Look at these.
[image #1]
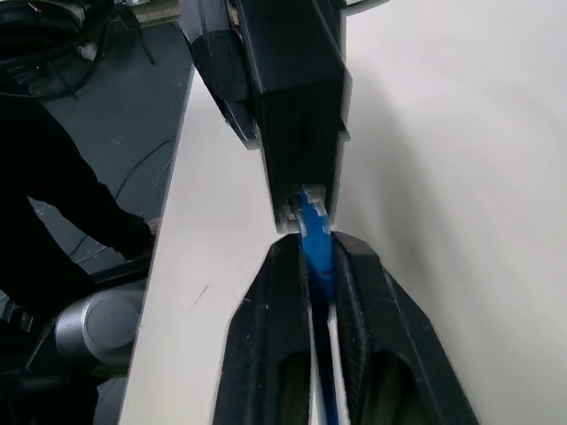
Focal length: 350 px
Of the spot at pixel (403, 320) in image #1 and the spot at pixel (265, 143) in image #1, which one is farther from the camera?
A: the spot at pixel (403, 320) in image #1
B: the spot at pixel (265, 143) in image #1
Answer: B: the spot at pixel (265, 143) in image #1
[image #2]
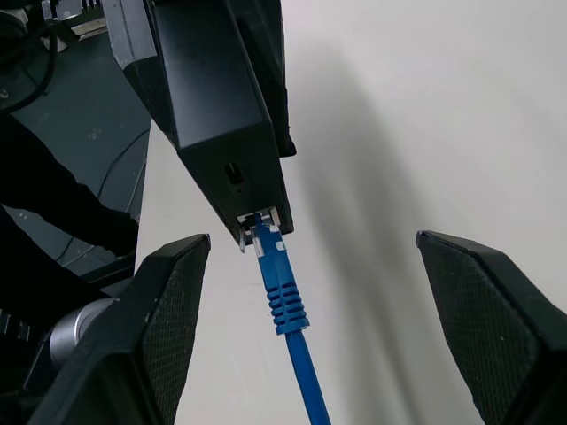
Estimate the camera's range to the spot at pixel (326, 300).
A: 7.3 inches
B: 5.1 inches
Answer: A: 7.3 inches
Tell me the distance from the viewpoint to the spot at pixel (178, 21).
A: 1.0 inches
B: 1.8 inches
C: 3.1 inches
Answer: C: 3.1 inches
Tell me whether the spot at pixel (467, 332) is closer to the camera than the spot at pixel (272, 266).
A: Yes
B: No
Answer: A: Yes
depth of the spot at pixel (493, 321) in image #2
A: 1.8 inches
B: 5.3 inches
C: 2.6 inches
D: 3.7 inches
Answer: C: 2.6 inches
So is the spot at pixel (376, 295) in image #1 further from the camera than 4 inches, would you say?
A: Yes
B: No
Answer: B: No
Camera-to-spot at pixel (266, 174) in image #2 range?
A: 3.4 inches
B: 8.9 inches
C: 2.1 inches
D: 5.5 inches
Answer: A: 3.4 inches
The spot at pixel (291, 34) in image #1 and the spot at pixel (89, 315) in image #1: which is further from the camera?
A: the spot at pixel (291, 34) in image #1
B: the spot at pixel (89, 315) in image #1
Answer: B: the spot at pixel (89, 315) in image #1
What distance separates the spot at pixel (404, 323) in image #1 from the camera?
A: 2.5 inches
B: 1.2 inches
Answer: A: 2.5 inches
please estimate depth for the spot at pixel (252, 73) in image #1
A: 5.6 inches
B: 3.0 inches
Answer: B: 3.0 inches
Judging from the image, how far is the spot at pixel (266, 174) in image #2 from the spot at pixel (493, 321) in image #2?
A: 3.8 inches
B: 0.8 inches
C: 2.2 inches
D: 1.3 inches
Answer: C: 2.2 inches
